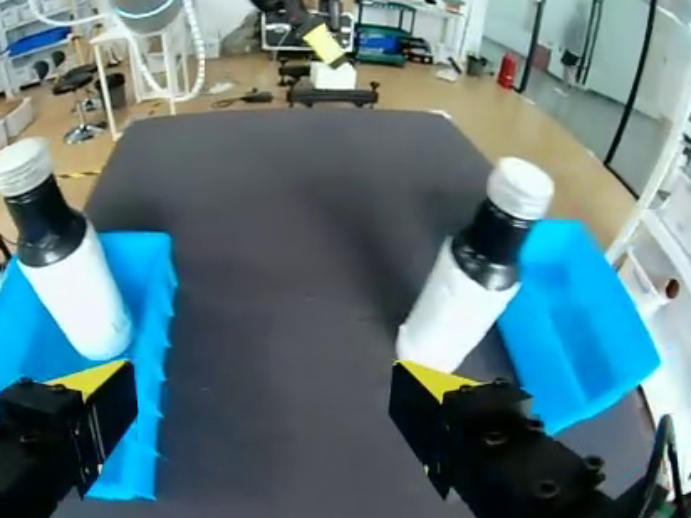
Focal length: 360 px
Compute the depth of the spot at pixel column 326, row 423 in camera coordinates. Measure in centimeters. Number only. 26.9
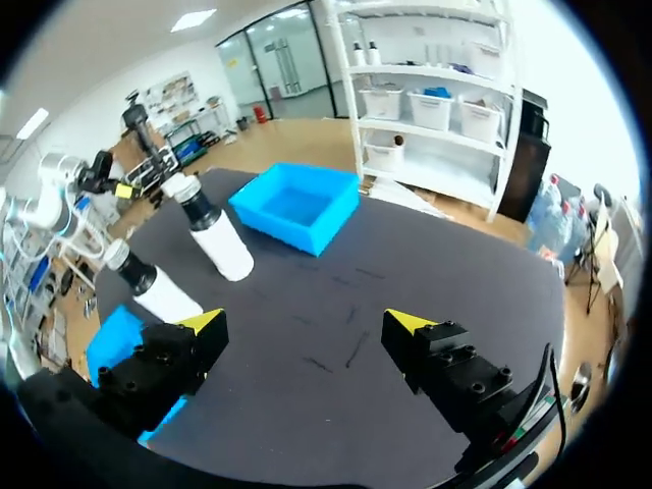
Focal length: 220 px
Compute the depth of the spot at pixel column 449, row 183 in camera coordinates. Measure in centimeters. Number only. 126.4
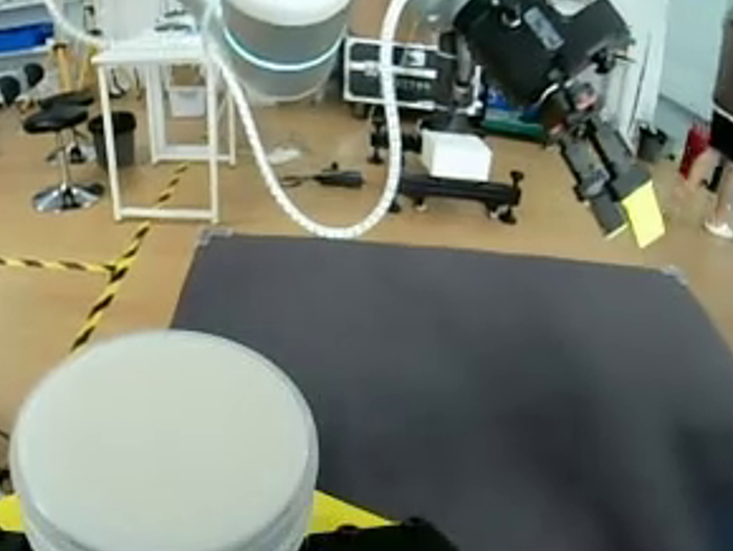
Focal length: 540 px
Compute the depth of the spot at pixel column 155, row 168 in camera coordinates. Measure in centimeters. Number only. 264.3
